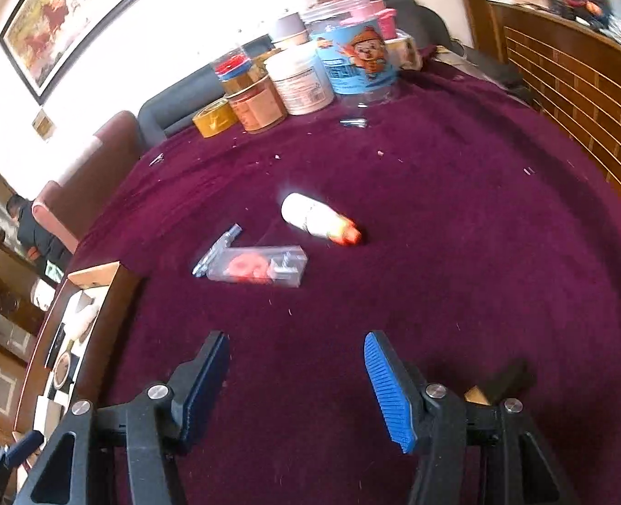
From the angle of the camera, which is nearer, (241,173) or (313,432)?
(313,432)

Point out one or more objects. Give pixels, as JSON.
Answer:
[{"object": "clear flat case", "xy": [259, 266]}]

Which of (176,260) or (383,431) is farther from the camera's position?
(176,260)

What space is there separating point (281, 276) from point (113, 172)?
5.379ft

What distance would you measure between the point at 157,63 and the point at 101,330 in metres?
1.77

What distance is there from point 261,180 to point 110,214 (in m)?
0.42

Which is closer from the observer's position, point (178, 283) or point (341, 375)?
point (341, 375)

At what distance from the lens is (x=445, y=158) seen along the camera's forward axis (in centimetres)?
23.8

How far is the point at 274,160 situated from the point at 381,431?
1.043ft

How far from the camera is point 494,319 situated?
0.14 metres

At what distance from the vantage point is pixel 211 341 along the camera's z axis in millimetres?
96

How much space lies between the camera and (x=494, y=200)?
19.1 cm

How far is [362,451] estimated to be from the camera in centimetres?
12.3

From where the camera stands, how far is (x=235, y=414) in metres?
0.16

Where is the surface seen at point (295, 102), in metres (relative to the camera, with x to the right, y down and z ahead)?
(-0.021, -0.231, 0.394)

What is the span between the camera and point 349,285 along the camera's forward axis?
0.19 m

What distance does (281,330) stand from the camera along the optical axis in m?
0.19

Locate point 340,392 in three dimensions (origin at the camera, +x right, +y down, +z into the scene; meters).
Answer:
(0.018, 0.081, 0.150)
